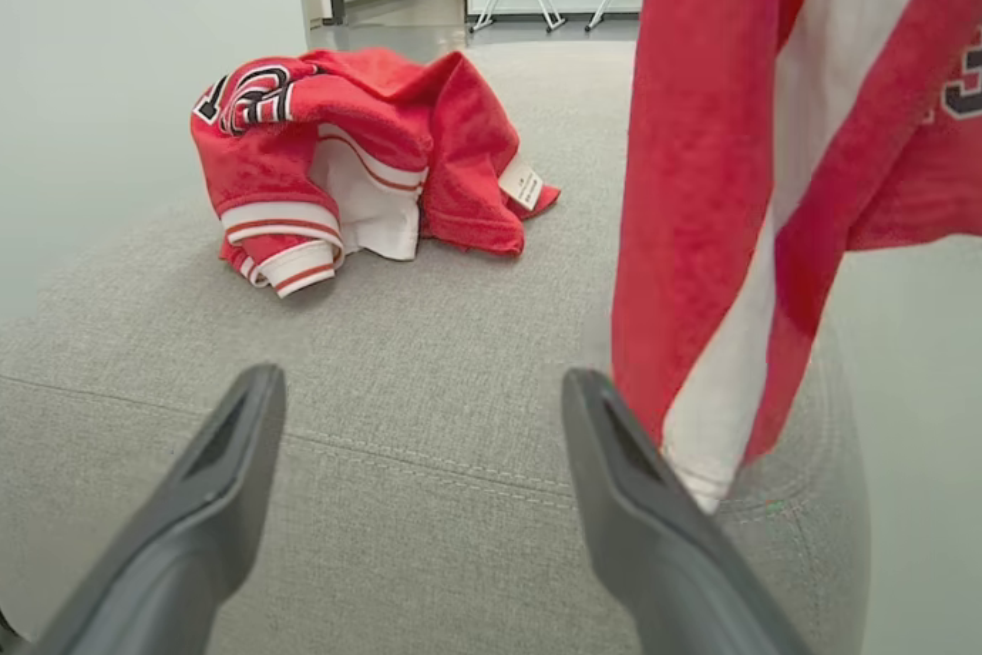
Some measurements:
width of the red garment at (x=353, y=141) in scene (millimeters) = 118
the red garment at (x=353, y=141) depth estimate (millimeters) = 381
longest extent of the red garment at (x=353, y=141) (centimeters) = 17.9
